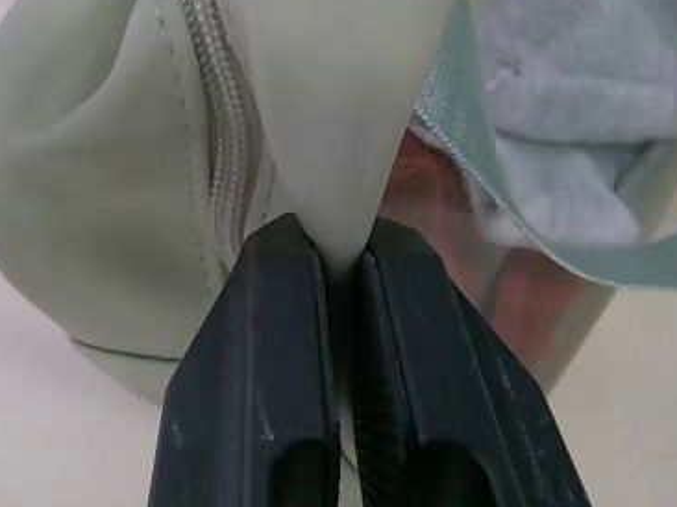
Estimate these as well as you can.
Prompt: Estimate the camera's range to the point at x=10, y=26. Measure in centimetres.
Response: 10.5cm

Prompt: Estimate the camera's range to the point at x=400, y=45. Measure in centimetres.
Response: 7.8cm

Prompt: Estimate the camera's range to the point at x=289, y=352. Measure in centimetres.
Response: 6.4cm

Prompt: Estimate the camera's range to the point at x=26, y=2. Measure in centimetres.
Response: 10.5cm

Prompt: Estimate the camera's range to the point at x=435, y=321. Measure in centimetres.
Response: 7.1cm

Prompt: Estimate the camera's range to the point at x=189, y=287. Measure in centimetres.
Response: 12.3cm

